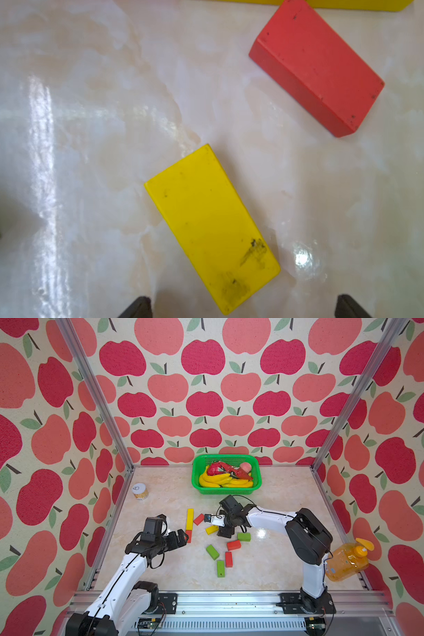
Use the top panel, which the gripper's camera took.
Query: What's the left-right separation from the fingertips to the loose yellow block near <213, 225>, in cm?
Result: Left 1.2 cm
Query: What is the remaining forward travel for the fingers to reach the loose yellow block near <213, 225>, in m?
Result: About 0.012 m
